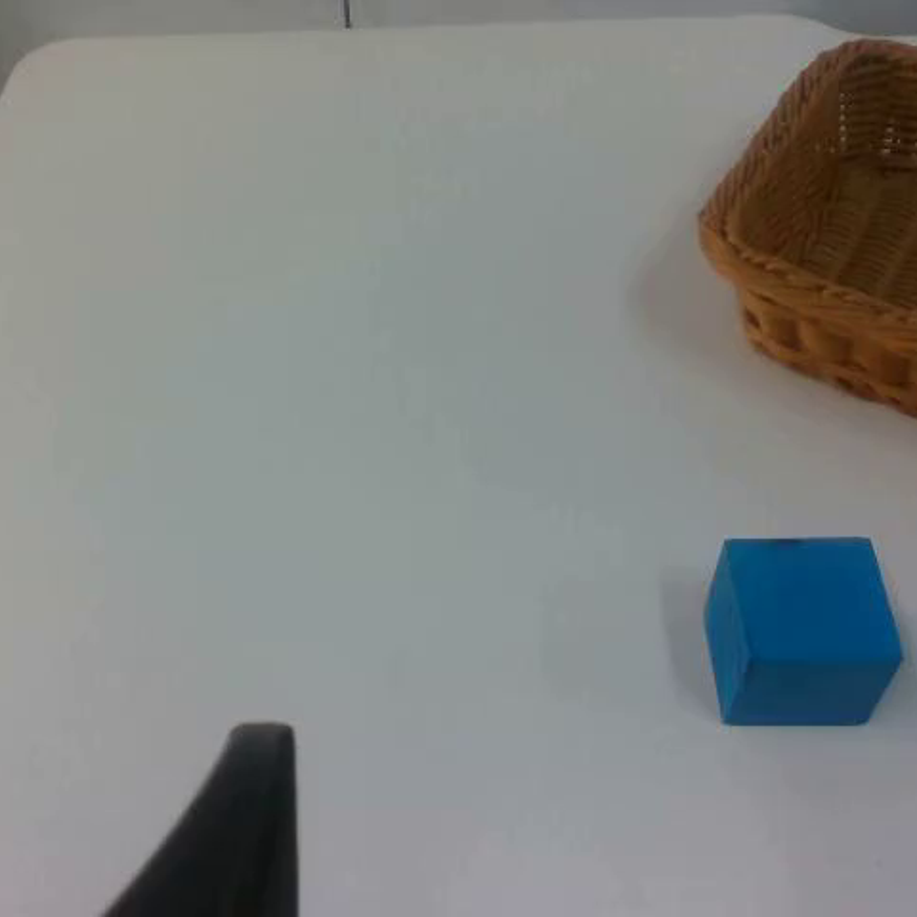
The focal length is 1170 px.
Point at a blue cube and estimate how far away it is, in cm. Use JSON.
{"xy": [801, 629], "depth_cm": 39.4}
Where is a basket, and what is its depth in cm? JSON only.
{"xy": [818, 220], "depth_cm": 56.9}
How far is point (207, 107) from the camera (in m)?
0.70
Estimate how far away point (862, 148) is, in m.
0.59
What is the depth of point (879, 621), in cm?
39.3
